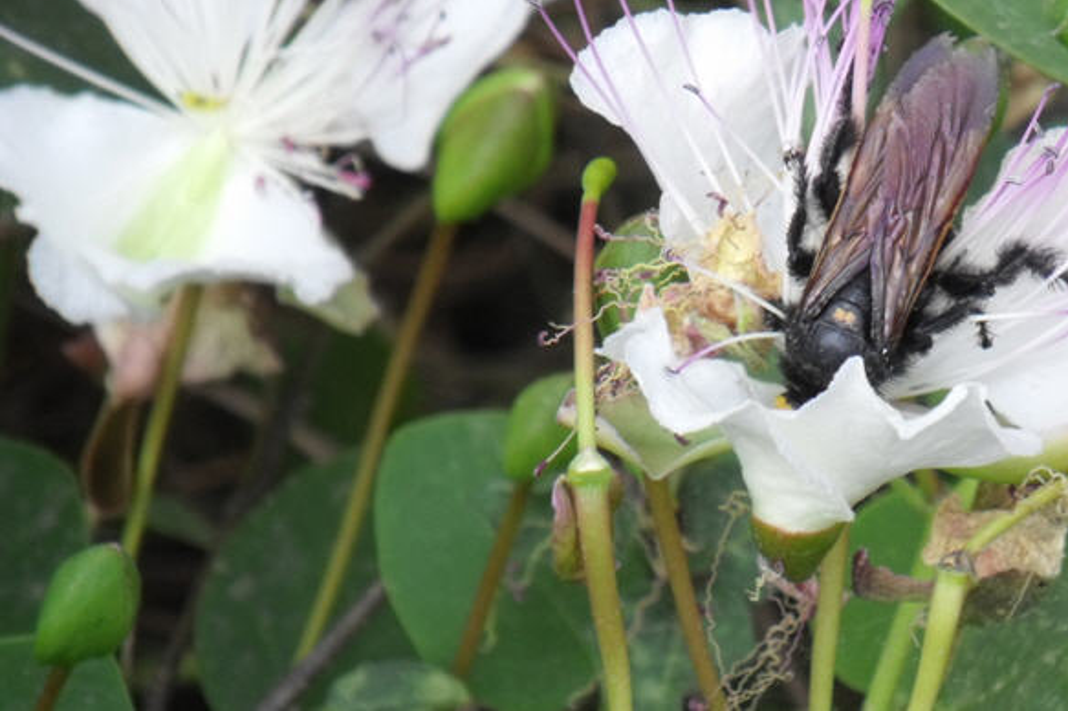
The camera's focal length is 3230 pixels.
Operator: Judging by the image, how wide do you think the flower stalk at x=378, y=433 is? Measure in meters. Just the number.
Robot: 0.002
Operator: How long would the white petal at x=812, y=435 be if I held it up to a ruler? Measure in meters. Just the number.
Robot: 0.029
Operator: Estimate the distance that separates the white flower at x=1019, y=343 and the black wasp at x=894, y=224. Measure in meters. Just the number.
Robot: 0.016
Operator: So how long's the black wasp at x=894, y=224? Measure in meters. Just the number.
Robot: 0.027
